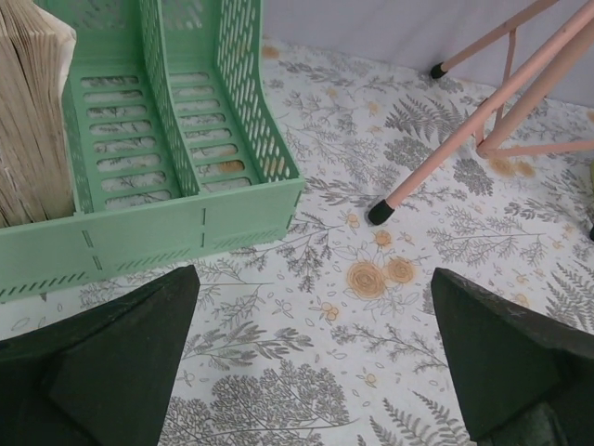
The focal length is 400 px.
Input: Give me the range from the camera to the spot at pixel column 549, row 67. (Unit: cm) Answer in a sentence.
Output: The range from the camera to the spot at pixel column 549, row 67 is 38.8 centimeters.
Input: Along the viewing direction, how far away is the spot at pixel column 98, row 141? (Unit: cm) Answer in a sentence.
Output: The spot at pixel column 98, row 141 is at a depth of 40.5 centimeters.
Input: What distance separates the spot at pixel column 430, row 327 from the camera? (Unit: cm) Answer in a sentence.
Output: The distance between the lens and the spot at pixel column 430, row 327 is 37.4 centimeters.
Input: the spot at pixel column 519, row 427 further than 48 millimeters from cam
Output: yep
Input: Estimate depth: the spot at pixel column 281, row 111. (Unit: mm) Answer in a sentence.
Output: Measured from the camera, the spot at pixel column 281, row 111 is 492 millimeters away.
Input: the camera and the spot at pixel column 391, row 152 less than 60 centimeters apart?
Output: yep
